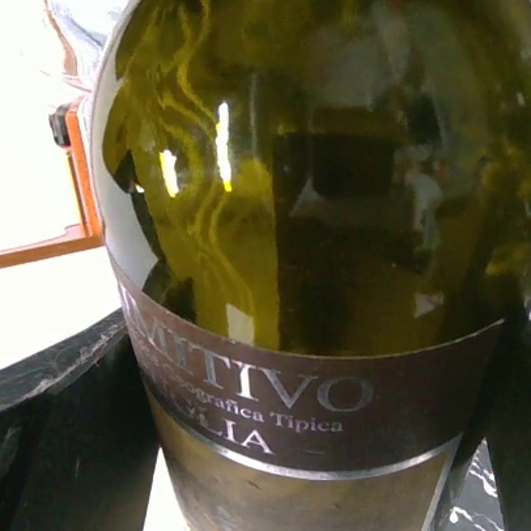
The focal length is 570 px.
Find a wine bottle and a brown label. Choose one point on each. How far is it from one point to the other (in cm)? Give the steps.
Wine bottle: pixel (338, 147), depth ≈ 6.3 cm
Brown label: pixel (314, 417), depth ≈ 7.8 cm
Gap in the image plane ≈ 3.5 cm
Depth gap = 7.8 - 6.3 = 1.5 cm
Straight-line distance = sqrt(gap in the image plane^2 + depth gap^2) = sqrt(3.5^2 + 1.5^2) = 3.8 cm
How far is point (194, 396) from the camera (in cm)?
8.3
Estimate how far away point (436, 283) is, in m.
0.070
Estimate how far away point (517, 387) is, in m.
0.105
